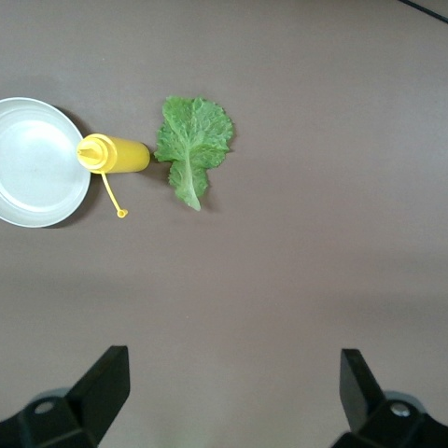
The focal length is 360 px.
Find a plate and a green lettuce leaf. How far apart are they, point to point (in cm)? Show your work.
Plate: pixel (26, 175), depth ≈ 57.5 cm
Green lettuce leaf: pixel (196, 131), depth ≈ 55.0 cm
Difference in the image plane ≈ 28.5 cm
Depth difference = 57.5 − 55.0 = 2.5 cm
Total distance = √(difference in the image plane² + depth difference²) = √(28.5² + 2.5²) = 28.6 cm
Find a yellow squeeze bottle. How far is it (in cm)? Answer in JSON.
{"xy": [103, 154], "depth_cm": 42.5}
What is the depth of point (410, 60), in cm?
54.0
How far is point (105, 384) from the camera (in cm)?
12.7
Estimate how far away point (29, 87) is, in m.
0.56
